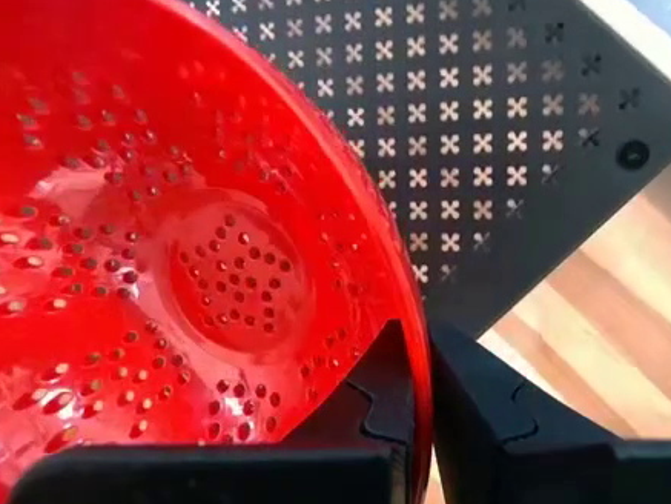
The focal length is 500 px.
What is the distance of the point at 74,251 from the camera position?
162 mm

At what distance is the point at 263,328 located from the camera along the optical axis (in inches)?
6.32

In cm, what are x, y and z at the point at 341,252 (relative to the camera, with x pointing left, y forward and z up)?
(-0.2, 13.3, 0.0)

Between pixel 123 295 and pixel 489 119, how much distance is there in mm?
134

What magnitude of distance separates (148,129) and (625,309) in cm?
26.5

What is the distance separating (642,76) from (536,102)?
0.105 feet

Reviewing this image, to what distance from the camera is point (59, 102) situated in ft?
0.438

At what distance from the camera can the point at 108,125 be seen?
139mm

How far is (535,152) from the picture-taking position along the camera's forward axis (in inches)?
6.29

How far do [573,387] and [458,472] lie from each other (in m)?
0.254

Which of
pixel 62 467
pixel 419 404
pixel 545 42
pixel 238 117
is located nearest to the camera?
pixel 62 467

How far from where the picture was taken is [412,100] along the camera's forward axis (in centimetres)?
17.2

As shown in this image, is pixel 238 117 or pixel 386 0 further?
pixel 386 0

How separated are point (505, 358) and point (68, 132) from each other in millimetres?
259

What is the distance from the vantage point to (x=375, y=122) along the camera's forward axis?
177 millimetres

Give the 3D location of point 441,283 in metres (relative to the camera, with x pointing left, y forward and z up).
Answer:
(-0.038, 0.175, -0.011)

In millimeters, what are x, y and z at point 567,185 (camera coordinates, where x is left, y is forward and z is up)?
(-76, 158, 22)

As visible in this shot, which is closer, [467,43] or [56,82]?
[56,82]

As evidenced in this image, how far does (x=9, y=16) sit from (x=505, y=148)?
0.449 ft

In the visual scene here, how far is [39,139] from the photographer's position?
142mm

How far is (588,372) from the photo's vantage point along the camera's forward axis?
0.285 meters

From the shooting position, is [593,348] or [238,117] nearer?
[238,117]

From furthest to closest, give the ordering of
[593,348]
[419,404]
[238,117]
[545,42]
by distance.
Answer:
[593,348], [545,42], [238,117], [419,404]
